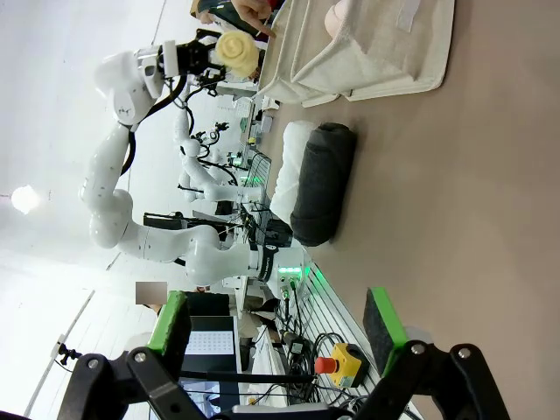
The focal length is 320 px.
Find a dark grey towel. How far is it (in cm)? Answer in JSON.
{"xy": [331, 144], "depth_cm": 48.6}
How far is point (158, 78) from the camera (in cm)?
59.8
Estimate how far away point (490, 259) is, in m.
0.227
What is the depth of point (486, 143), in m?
0.243
